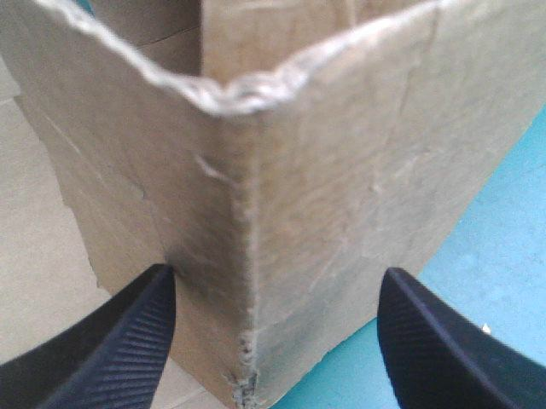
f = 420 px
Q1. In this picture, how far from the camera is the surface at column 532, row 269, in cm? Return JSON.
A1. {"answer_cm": 22.6}

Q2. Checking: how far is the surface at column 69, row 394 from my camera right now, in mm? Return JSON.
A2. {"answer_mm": 62}

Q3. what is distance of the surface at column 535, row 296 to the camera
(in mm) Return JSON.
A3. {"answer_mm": 219}

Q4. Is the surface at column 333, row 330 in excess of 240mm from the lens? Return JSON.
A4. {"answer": false}

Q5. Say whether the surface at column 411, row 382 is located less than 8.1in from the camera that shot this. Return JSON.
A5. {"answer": true}

